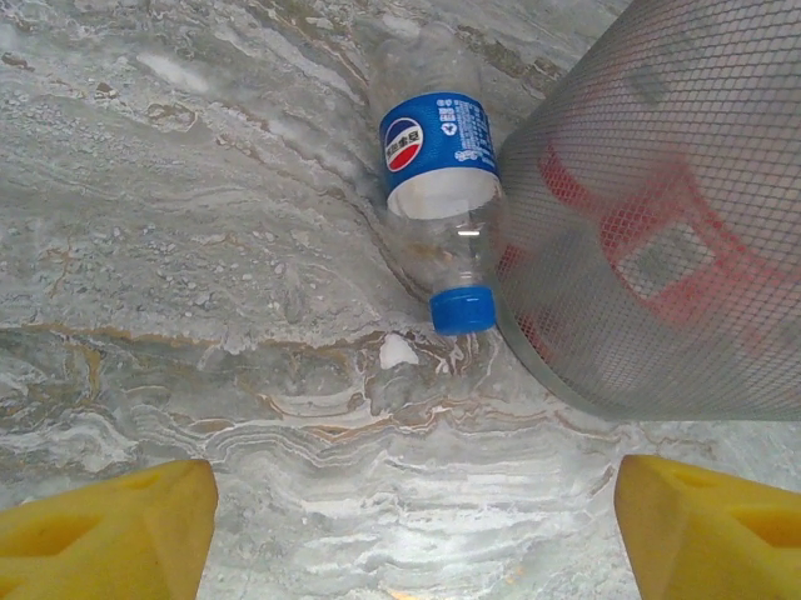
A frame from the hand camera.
- hand move to the blue-labelled bottle: Right by 0.01 m, up by 0.04 m, forward by 0.17 m
- TCP to the blue cap along tool axis: 0.14 m
